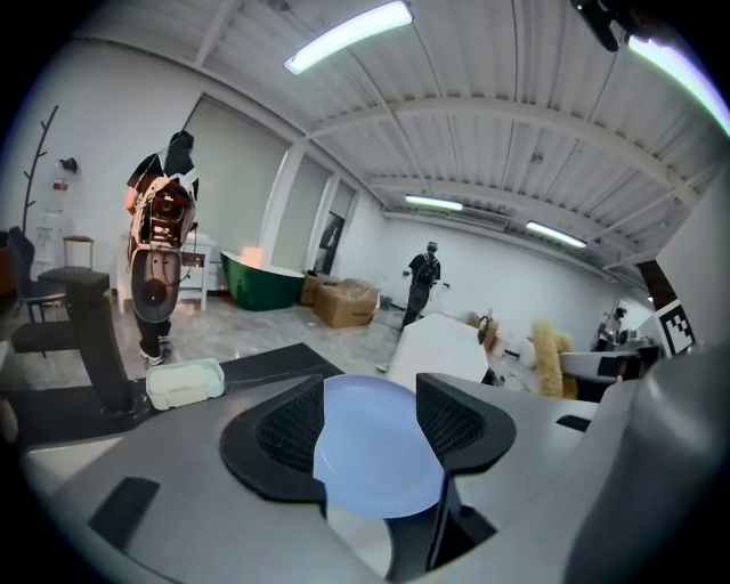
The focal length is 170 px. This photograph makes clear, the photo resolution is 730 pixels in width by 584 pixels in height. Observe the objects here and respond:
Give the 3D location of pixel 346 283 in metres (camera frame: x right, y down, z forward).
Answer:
(-0.375, -0.114, 2.712)

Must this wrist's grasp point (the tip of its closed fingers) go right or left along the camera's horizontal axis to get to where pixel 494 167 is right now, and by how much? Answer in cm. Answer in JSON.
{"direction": "right", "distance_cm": 175.3}

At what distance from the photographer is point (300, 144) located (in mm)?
2161

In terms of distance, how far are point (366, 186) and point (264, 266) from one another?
8.942 ft

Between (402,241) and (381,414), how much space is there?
4664 mm

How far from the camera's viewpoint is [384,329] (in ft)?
9.247

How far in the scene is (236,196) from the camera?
6.025 ft

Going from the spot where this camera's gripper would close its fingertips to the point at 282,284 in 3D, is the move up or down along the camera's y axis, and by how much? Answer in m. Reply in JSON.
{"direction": "up", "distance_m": 0.134}

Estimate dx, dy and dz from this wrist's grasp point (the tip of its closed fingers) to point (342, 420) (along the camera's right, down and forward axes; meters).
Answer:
(-0.052, 0.158, 0.133)

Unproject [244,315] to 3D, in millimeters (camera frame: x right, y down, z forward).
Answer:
(-1473, 292, 1773)

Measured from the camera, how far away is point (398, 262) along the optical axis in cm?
459.8

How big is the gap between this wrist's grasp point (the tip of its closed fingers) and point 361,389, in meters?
0.245

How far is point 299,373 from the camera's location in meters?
0.324

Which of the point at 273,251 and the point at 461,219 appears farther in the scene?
the point at 461,219

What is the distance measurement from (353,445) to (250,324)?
1929 millimetres

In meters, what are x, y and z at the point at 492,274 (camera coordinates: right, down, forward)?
(2.825, -0.379, 3.526)

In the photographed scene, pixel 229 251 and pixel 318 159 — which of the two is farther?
pixel 318 159

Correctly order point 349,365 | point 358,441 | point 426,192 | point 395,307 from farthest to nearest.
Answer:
point 395,307 > point 426,192 > point 349,365 > point 358,441

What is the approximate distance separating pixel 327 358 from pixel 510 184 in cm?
348.4

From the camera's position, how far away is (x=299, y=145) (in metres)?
2.156

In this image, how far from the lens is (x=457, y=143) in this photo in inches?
66.97

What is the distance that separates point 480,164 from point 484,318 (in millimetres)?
2167

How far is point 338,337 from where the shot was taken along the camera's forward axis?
2.083 meters

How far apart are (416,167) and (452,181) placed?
0.800 m

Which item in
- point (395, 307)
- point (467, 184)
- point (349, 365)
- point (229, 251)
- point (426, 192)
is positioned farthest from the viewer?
point (395, 307)

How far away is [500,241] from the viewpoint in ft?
11.271

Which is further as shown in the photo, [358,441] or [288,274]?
[288,274]
